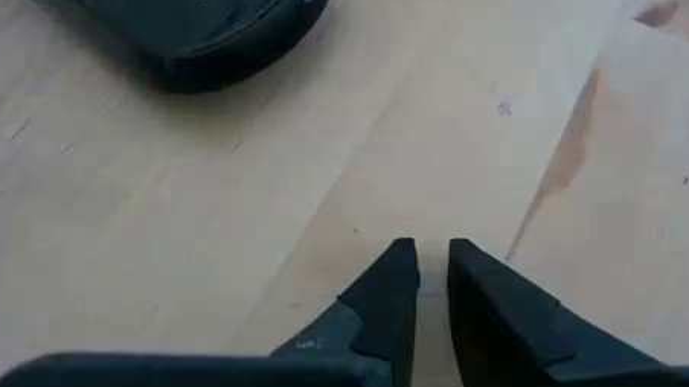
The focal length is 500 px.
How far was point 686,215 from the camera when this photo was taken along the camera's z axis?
0.111 m

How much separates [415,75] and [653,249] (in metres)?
0.072

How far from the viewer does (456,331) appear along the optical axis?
9.1 cm

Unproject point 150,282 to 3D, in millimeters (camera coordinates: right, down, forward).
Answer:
(-43, 20, 113)

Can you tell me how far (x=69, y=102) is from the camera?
134 millimetres

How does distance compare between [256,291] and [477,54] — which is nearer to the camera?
[256,291]

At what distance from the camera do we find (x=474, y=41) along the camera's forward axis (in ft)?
0.442

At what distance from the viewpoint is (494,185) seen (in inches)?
4.61

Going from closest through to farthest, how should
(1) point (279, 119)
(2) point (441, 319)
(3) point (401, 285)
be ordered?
(3) point (401, 285), (2) point (441, 319), (1) point (279, 119)

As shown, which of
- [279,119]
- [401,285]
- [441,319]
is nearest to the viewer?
[401,285]

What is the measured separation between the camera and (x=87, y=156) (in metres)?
0.127

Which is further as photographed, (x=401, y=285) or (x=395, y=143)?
(x=395, y=143)

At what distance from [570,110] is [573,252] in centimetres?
3.8

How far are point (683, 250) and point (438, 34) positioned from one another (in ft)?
0.270

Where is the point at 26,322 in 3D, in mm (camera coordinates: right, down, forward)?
(-69, 28, 110)

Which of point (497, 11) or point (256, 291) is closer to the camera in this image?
point (256, 291)

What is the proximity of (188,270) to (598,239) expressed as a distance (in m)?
0.093

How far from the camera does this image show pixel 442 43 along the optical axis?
0.443 feet

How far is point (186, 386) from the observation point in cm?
3.7

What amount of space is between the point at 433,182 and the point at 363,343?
0.063 metres

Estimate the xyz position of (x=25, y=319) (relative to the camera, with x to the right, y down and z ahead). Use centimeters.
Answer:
(-6.9, 2.7, 11.1)

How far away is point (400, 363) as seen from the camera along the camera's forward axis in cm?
6.6

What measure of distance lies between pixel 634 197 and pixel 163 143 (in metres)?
0.117
